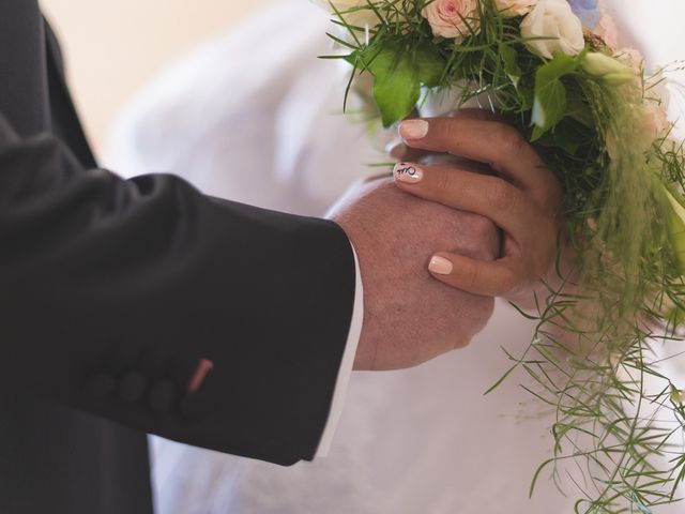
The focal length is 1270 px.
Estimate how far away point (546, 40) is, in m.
0.696
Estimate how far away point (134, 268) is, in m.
0.601
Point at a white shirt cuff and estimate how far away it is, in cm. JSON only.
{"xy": [346, 362], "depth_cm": 66.4}
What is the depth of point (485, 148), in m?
0.748
